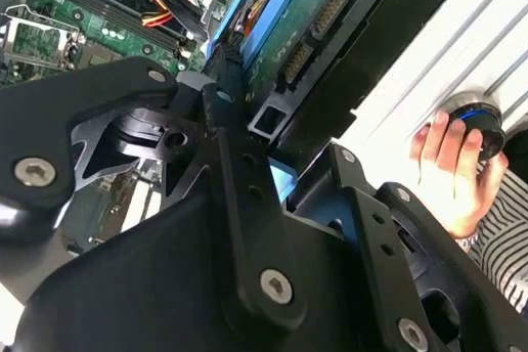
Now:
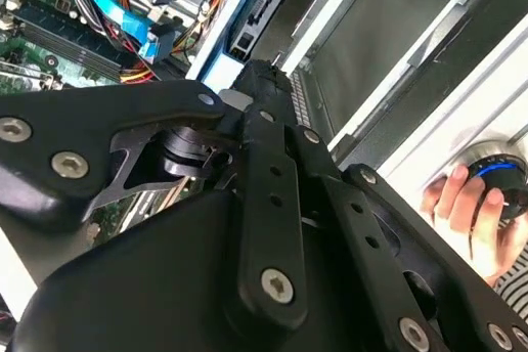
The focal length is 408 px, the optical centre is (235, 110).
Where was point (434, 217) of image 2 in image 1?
[418, 162]
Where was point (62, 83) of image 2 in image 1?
[87, 36]
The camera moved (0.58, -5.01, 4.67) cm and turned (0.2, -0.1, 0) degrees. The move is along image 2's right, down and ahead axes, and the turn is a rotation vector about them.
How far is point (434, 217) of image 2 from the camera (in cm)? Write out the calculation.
Same point in image 1: (418, 162)
Lens distortion: small
Without the rotation = (418, 162) rotated by (-0.2, 0.1, 0) degrees = (419, 163)
Disparity in y = 163 - 217 = -54 px
Pixels from centre = 163 - 110 = 53 px
Depth = (focal length × move down - pixels from centre × move ahead) / disparity = (408 × (-5.01) - 53 × 4.67) / (-54) = (-2044.08 - 247.51) / (-54) = -2291.59 / (-54) = 42.4 cm
